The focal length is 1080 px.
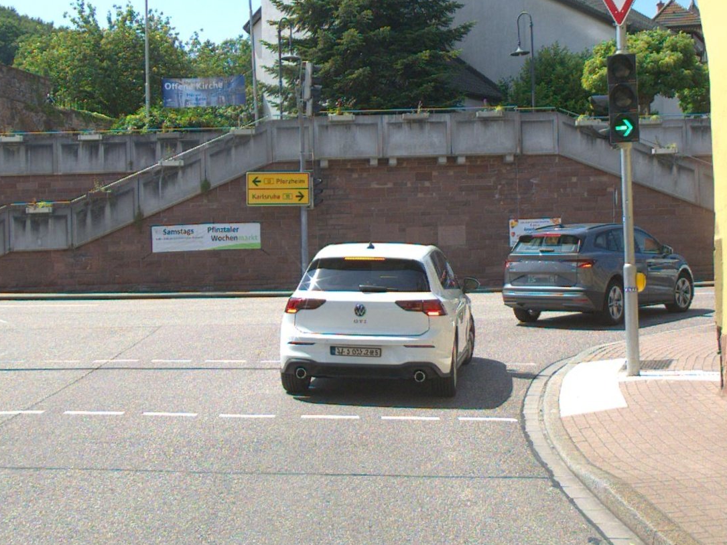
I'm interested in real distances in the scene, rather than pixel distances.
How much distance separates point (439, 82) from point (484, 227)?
7.34 m

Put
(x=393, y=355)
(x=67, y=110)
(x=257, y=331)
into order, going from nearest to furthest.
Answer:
(x=393, y=355) → (x=257, y=331) → (x=67, y=110)

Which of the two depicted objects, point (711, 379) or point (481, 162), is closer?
point (711, 379)

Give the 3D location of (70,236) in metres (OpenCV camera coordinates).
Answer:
(-9.44, -1.10, 34.70)

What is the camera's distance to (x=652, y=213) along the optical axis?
35.4 metres

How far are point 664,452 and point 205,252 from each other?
2819 cm

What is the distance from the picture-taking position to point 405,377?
997cm

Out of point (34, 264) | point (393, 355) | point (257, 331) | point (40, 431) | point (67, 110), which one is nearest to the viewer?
point (40, 431)

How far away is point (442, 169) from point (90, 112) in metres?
28.6

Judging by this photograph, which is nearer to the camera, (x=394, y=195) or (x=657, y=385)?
(x=657, y=385)

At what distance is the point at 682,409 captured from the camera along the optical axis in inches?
355

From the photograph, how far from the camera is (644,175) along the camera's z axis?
3521 cm

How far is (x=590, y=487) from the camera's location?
6865 millimetres

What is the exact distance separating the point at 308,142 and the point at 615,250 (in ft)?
59.3

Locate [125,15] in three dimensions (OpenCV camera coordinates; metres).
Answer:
(-12.43, -12.79, 56.10)

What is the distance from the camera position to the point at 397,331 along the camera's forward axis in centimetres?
1010

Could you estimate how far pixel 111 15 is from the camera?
55990mm

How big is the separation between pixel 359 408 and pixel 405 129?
25.1m

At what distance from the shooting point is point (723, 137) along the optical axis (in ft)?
31.0

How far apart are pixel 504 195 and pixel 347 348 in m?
25.8

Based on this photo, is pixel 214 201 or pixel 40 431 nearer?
pixel 40 431

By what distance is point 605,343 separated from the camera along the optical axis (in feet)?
50.1

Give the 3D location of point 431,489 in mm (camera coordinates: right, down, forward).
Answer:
(425, 1304, 6873)
